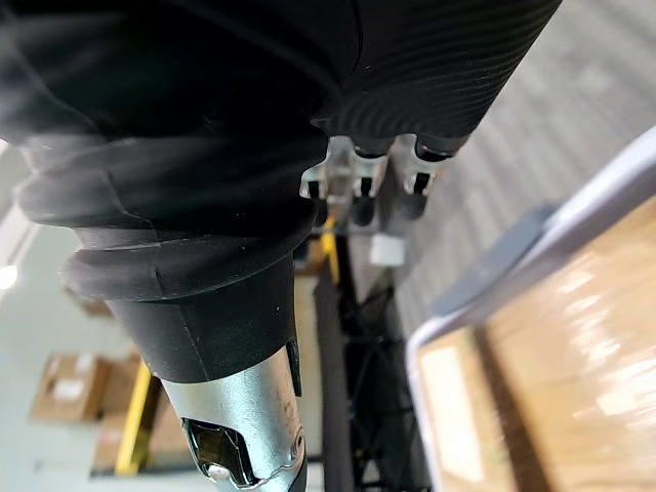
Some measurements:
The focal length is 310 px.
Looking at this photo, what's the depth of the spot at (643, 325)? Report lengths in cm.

about 15.7 centimetres

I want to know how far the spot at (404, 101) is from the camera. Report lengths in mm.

about 75 millimetres

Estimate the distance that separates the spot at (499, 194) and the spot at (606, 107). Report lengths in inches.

about 12.0 inches

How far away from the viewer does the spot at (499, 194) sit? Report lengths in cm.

about 89.7 centimetres

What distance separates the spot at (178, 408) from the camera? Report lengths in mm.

about 82 millimetres

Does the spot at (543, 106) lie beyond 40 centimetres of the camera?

yes

